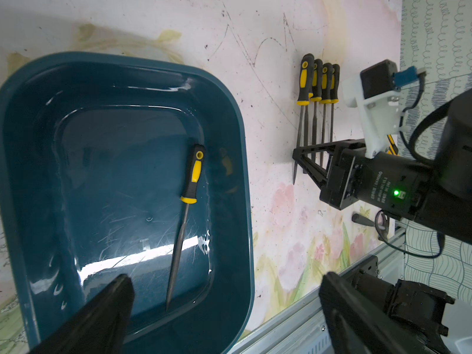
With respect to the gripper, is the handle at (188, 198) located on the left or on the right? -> Left.
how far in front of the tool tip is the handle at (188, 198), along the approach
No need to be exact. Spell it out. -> One hundred nineteen millimetres.
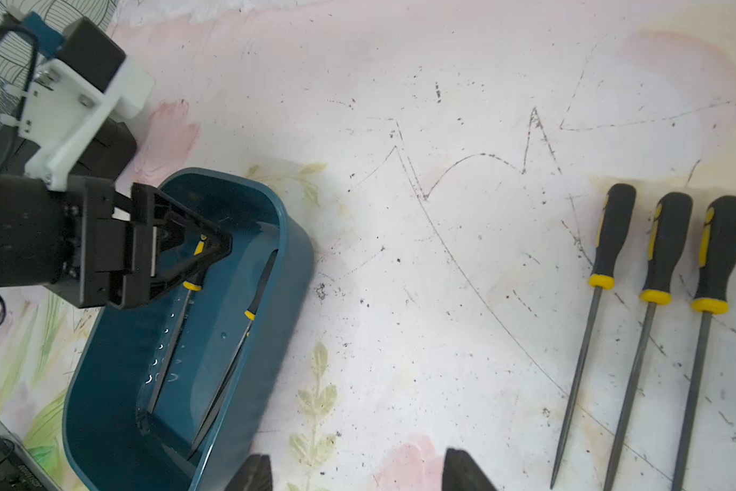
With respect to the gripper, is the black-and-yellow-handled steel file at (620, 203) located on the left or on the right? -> Right.
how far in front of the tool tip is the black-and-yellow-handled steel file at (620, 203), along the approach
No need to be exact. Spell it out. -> One hundred fifty-one millimetres.
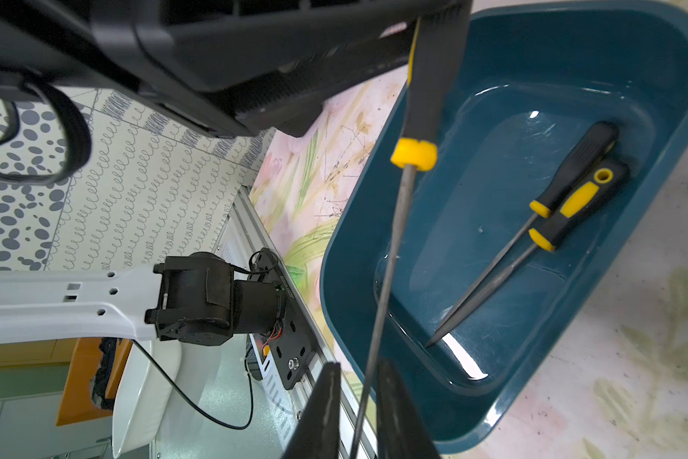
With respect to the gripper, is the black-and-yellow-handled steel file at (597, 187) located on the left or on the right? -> Right.
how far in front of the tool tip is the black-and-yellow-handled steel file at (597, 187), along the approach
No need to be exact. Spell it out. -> Ninety-two millimetres.
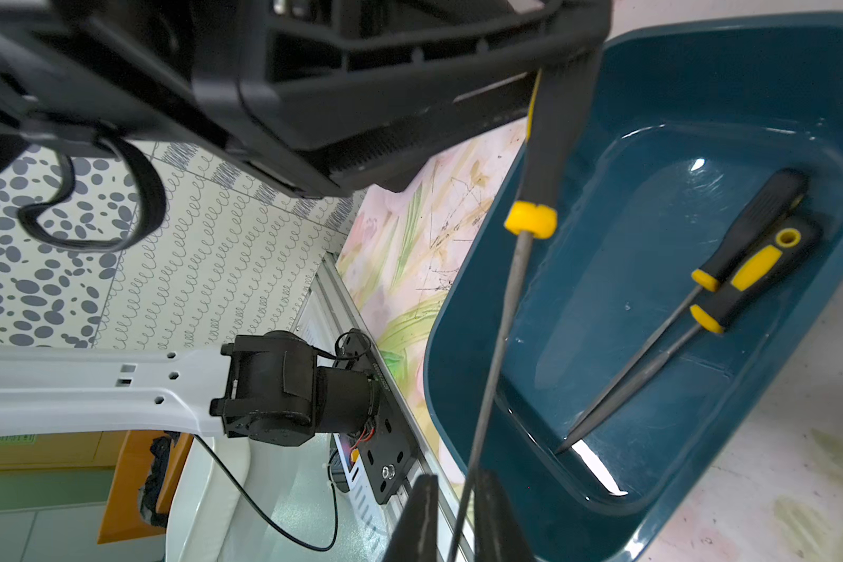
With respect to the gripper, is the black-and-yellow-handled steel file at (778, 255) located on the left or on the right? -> Right.
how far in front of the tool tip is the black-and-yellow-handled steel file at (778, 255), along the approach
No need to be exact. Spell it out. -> Ninety millimetres.
